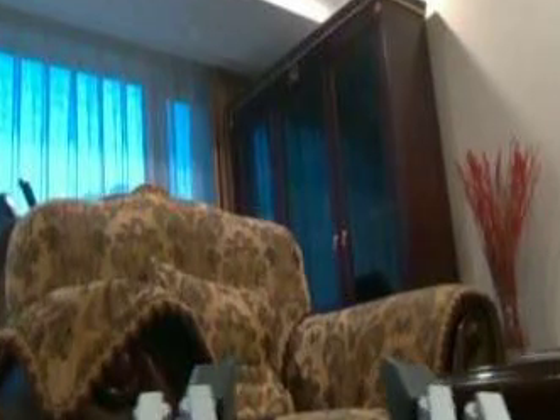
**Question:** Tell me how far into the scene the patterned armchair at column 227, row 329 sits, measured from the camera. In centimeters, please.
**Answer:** 153 cm

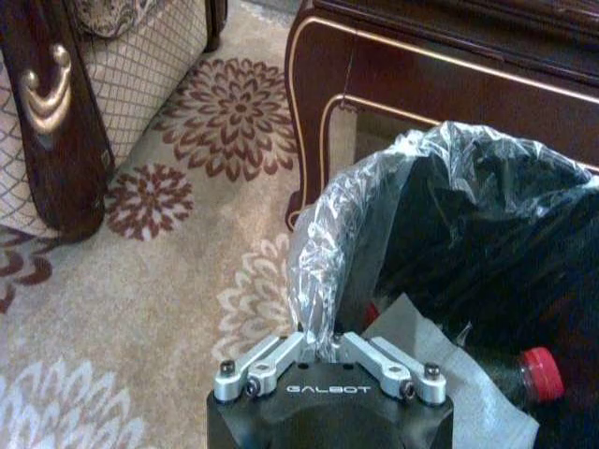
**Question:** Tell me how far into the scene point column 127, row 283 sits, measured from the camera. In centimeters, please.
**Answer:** 66 cm

